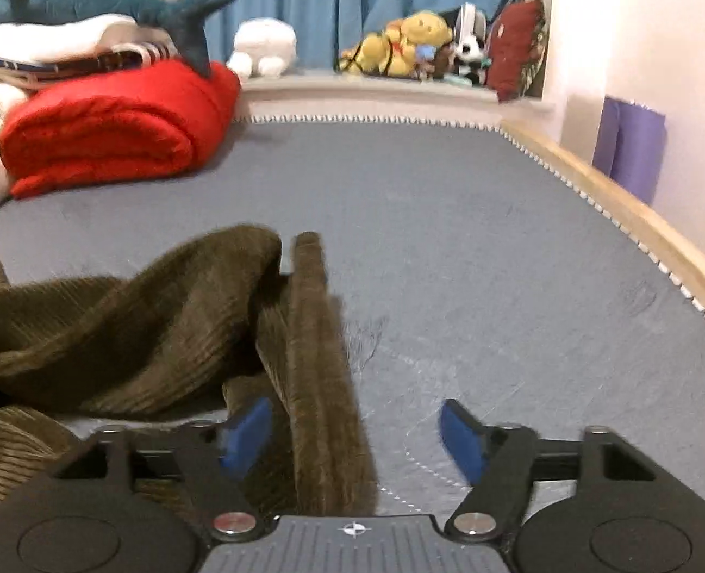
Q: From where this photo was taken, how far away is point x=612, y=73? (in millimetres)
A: 1083mm
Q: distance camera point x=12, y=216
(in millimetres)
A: 731mm
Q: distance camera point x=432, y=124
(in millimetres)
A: 1266mm
